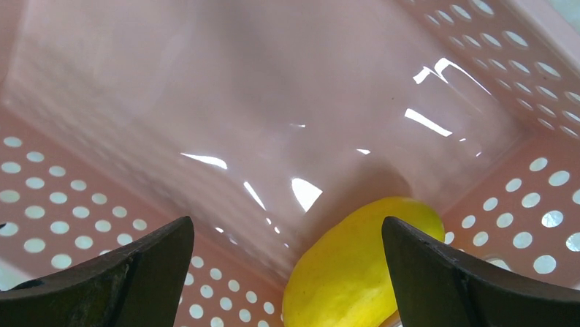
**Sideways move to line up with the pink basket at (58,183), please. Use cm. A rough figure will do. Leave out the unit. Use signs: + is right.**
-14

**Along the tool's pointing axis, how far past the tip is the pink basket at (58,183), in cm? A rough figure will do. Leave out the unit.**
4

